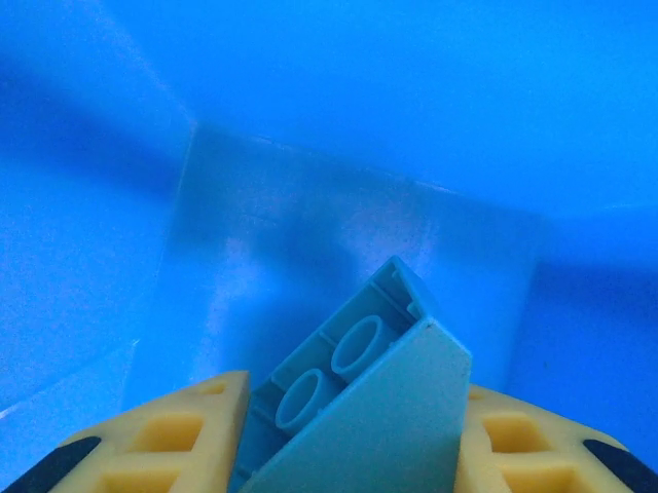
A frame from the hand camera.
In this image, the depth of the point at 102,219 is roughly 9cm.
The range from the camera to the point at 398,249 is 14cm.
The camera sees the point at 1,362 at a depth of 7cm.
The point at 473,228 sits 14cm from the camera.
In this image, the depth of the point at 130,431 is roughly 6cm.
